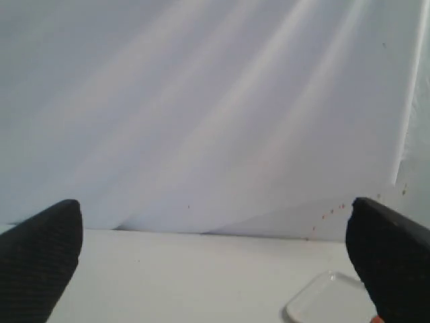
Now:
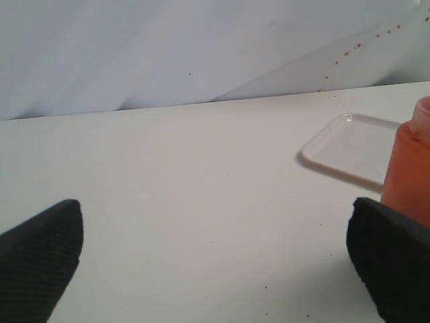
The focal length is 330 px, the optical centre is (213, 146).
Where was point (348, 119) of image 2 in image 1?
[332, 277]
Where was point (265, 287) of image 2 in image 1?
out of view
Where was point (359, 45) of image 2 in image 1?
[343, 205]
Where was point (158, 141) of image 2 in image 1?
[149, 272]
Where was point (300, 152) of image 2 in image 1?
[285, 308]
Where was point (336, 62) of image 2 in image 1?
[323, 217]
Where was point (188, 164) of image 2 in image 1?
[175, 304]
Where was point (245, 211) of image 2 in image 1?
out of view
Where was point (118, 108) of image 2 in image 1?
[115, 228]
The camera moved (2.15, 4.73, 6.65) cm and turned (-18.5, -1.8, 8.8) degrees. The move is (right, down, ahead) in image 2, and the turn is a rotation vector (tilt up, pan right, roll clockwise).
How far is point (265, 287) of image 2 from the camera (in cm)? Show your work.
In image 1: out of view, so can't triangulate
Depth by eye ≈ 31.8 cm
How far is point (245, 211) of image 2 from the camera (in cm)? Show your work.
In image 1: out of view, so can't triangulate
Depth by eye ≈ 41.2 cm
